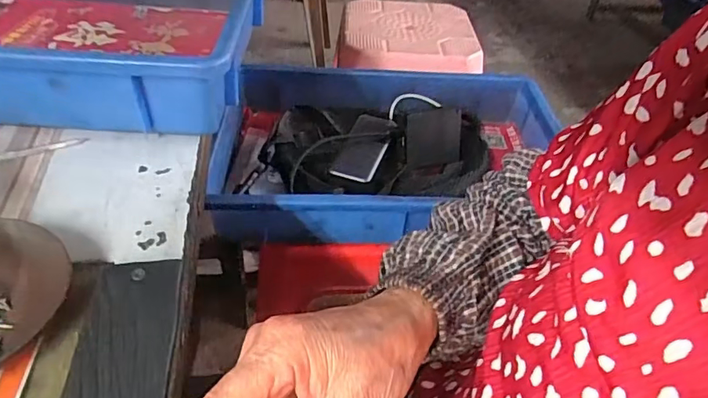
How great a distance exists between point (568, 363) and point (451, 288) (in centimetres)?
7.3

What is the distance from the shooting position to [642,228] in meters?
0.22

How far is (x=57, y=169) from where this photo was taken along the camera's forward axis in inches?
15.57

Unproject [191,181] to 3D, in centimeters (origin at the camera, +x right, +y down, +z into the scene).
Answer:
(-12.5, -1.4, 39.6)

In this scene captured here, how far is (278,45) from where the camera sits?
211.3 centimetres

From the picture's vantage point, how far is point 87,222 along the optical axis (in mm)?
356

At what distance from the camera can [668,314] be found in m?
0.21

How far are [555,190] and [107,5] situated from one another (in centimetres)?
55.4

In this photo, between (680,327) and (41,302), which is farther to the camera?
(41,302)

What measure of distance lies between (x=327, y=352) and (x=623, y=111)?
0.20m

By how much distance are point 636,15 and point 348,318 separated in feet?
8.67

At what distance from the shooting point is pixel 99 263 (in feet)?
1.07

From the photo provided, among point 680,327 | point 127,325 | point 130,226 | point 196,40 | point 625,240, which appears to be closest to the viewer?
point 680,327

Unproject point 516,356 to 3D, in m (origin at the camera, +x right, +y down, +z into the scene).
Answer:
(0.084, 0.081, 0.265)

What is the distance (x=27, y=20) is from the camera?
572 mm

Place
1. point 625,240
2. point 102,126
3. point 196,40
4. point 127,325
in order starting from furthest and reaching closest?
point 196,40, point 102,126, point 127,325, point 625,240

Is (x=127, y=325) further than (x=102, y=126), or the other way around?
(x=102, y=126)

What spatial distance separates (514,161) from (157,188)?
10.68 inches

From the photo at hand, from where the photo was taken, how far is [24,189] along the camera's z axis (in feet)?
1.24

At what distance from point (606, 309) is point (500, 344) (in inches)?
3.02

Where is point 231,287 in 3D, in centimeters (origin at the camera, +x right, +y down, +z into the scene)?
(-25.1, 18.1, 105.1)

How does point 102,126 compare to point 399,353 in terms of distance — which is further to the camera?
point 102,126

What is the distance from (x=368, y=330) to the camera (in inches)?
9.23
